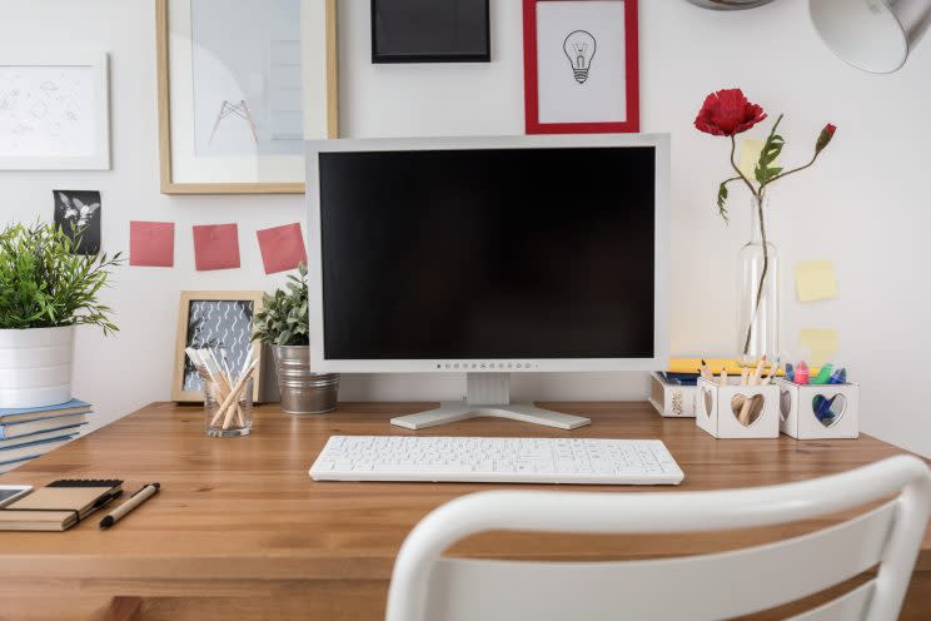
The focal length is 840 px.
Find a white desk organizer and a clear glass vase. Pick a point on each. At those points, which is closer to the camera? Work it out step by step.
White desk organizer: pixel (806, 415), depth ≈ 113.0 cm
Clear glass vase: pixel (758, 291), depth ≈ 128.5 cm
Depths: 113.0 < 128.5
Closer to the camera: white desk organizer
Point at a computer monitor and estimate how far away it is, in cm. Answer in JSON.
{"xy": [489, 262], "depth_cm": 119.2}
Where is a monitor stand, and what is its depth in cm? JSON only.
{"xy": [489, 403], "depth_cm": 126.8}
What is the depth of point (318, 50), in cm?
132.7
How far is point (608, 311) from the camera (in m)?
1.194
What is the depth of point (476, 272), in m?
1.194
